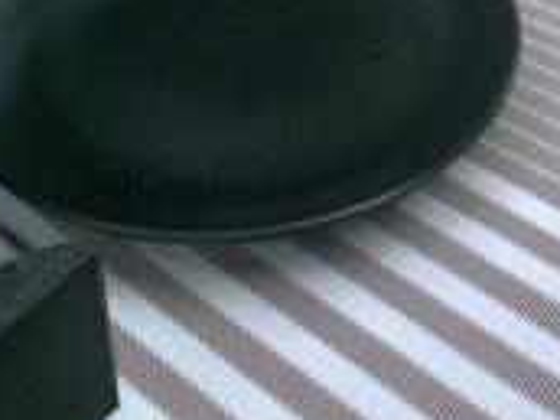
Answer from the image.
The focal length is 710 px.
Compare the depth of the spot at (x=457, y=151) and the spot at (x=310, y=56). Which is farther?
spot at (x=310, y=56)
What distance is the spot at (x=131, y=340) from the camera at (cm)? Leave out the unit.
22.6
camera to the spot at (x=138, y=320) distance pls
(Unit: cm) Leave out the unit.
23.0
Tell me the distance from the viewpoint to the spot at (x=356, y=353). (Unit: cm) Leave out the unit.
21.4
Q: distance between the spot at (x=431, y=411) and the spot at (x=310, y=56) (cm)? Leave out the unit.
15.3
